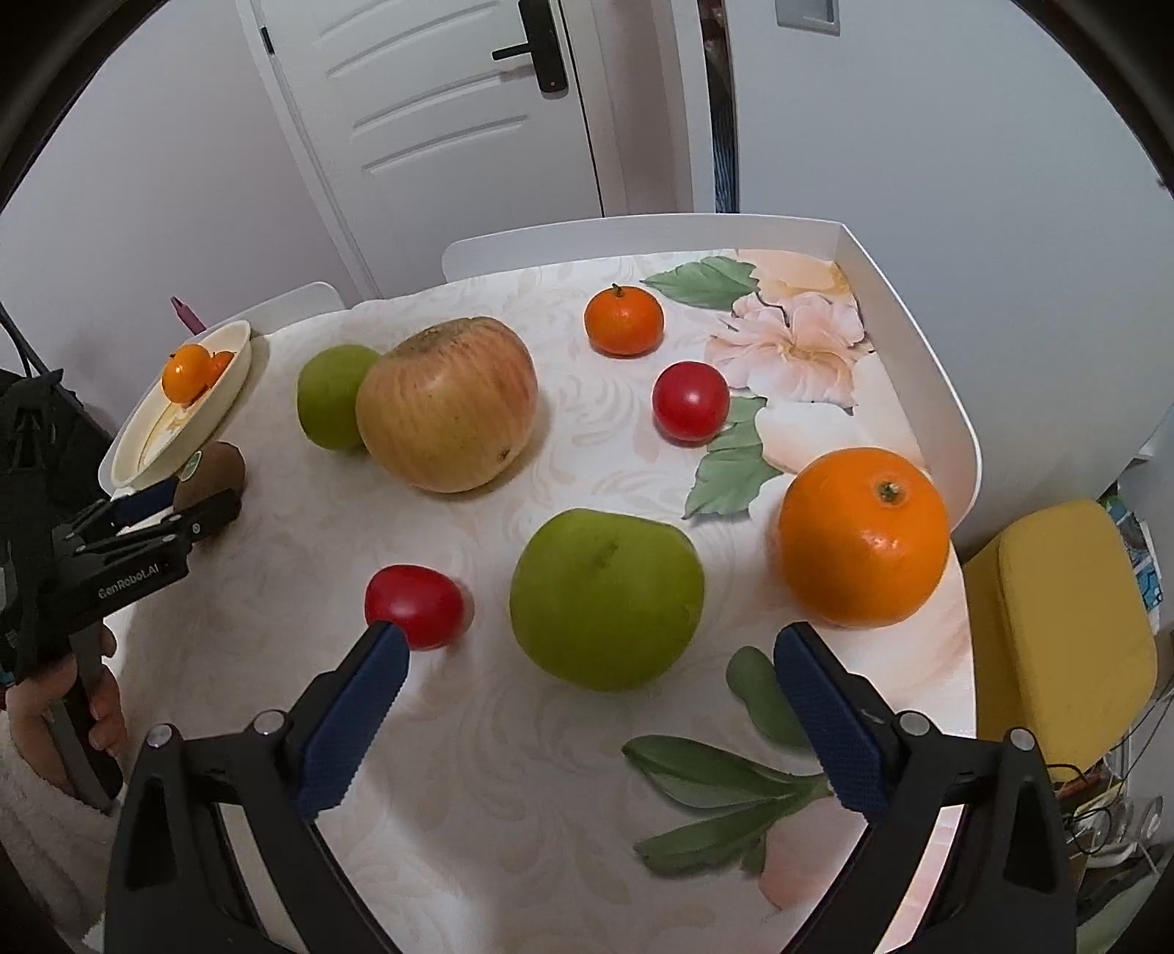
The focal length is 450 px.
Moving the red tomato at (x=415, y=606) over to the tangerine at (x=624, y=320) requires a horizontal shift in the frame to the right.
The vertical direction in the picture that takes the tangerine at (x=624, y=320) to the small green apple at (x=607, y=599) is down.
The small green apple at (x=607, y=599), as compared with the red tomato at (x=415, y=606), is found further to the right in the image.
